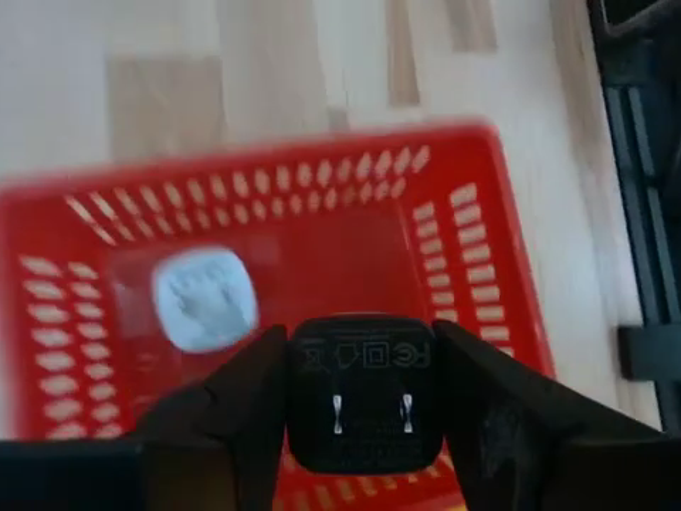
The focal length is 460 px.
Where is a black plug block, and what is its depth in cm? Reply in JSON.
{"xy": [358, 393], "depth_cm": 9.2}
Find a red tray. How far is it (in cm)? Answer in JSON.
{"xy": [460, 256], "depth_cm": 17.2}
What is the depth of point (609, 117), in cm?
22.7
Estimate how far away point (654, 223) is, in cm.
22.4
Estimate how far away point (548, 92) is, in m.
0.222
